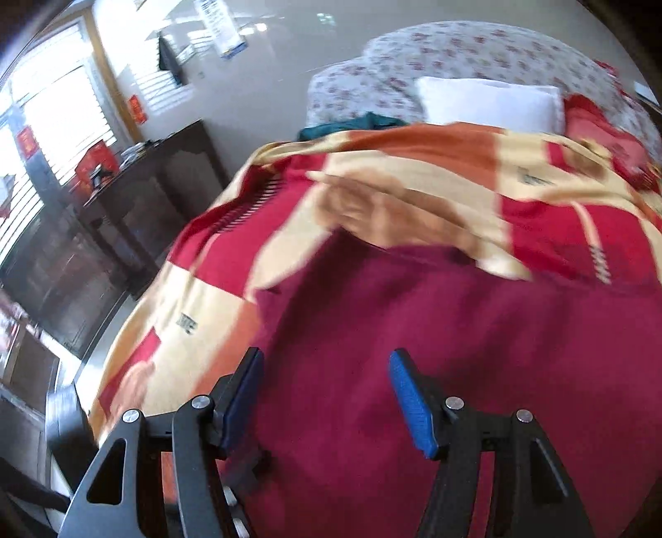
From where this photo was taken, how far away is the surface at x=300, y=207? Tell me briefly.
The camera is separated from the surface at x=300, y=207 by 297 mm.

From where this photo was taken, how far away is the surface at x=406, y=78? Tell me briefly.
The camera is separated from the surface at x=406, y=78 by 521 mm.

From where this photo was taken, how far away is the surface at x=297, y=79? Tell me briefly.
The camera is separated from the surface at x=297, y=79 by 869 mm.

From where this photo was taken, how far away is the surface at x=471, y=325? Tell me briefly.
The camera is separated from the surface at x=471, y=325 by 145 mm.

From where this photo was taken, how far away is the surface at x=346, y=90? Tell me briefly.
The camera is separated from the surface at x=346, y=90 by 613 mm.

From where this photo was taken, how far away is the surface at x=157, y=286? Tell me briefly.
The camera is separated from the surface at x=157, y=286 by 369 mm.

